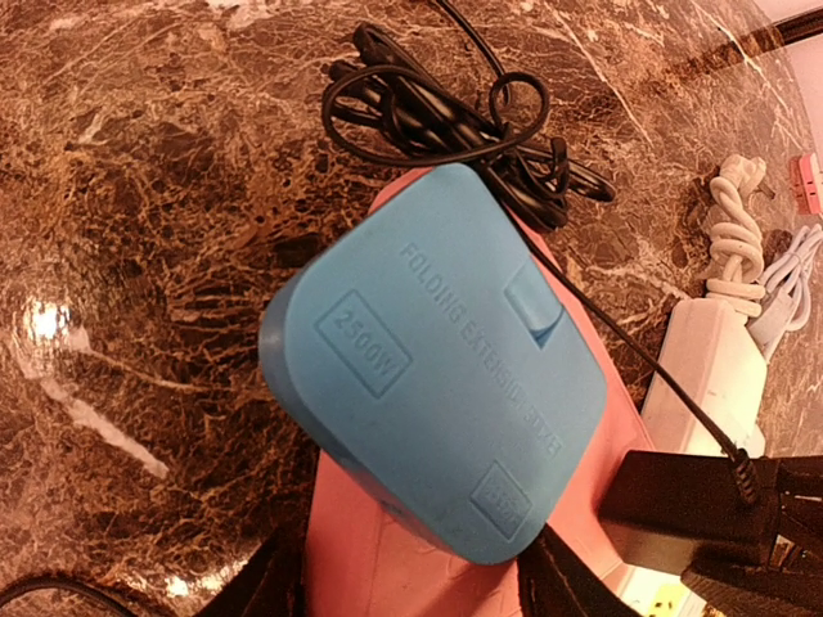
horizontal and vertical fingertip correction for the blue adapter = 0.1 cm right and 5.5 cm up
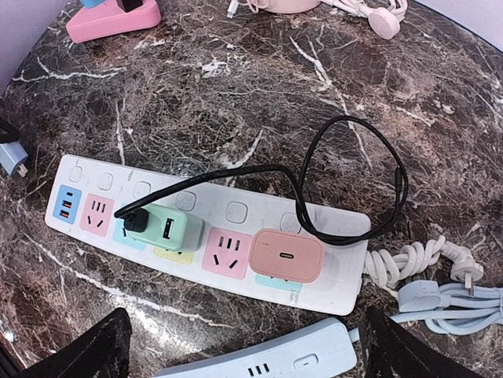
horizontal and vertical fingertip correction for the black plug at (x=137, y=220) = 6.7 cm left and 0.3 cm up
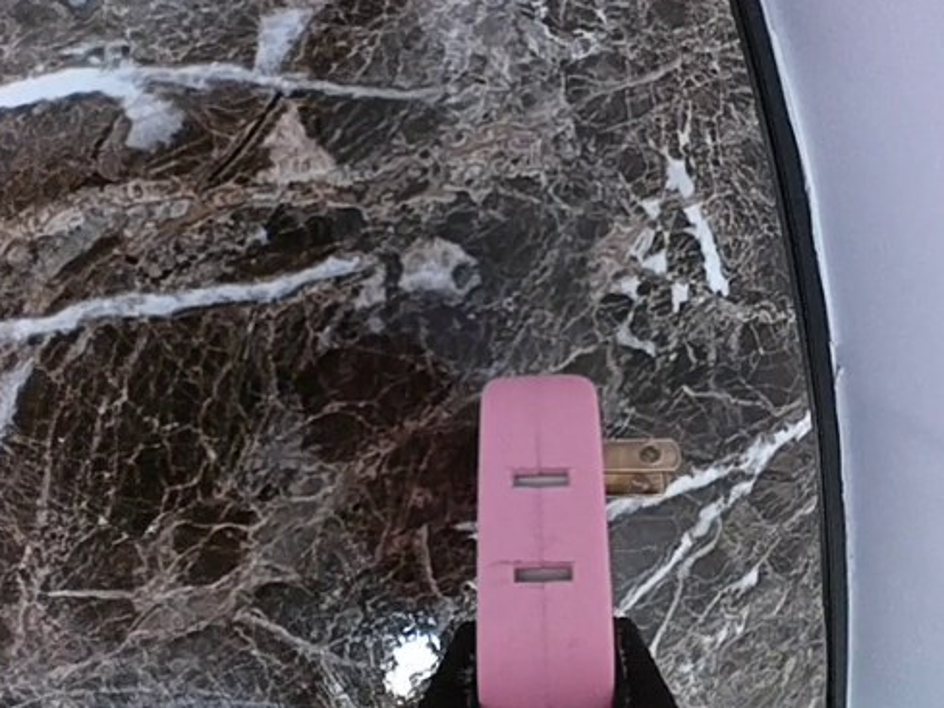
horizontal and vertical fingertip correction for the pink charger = 0.0 cm right and 2.2 cm up
